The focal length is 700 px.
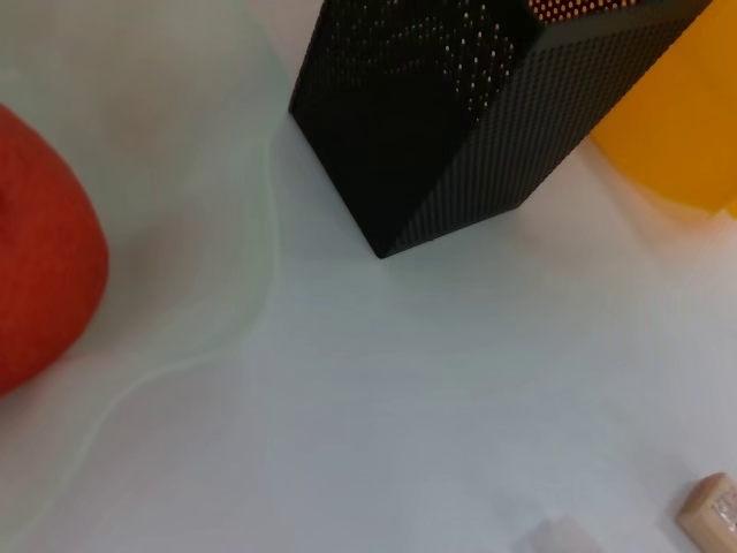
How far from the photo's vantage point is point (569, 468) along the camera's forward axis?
236mm

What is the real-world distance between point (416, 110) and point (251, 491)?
0.392 feet

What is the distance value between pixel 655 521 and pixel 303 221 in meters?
0.16

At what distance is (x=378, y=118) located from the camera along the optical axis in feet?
0.72

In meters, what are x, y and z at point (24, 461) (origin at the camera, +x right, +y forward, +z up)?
(-0.087, 0.185, -0.047)

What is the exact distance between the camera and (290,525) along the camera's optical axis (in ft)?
0.65

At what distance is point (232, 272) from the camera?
0.23m

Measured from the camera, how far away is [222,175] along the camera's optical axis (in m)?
0.24

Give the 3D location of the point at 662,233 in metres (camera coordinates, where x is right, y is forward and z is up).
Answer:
(0.130, 0.304, 0.020)

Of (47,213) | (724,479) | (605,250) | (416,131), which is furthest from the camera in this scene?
(605,250)

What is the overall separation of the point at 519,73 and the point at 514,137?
0.121 feet

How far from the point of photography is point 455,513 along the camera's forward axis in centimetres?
21.6

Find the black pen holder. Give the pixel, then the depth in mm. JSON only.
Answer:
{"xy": [461, 104], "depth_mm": 190}

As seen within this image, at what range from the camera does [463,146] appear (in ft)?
0.64

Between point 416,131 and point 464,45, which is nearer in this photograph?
point 464,45

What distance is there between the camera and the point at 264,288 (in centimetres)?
23.0

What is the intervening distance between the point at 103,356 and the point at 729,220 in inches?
10.75

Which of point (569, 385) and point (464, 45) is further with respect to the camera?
point (569, 385)
